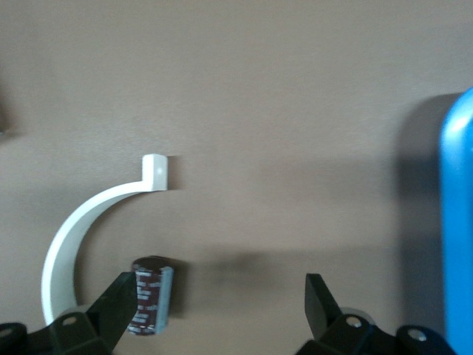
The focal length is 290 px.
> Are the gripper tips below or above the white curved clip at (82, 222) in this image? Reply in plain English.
The gripper tips appear below the white curved clip at (82, 222) in the image.
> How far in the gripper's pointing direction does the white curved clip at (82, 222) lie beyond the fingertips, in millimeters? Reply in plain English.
Only counting the approach direction, the white curved clip at (82, 222) is forward of the fingertip plane by 43 mm.
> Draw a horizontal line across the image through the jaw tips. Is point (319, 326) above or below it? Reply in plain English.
In the image, point (319, 326) is below the jaw tips.
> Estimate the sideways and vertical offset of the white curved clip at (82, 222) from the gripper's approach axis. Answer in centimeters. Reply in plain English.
Aligning the claw with the white curved clip at (82, 222) in the gripper frame takes 10.3 cm left and 2.8 cm up.
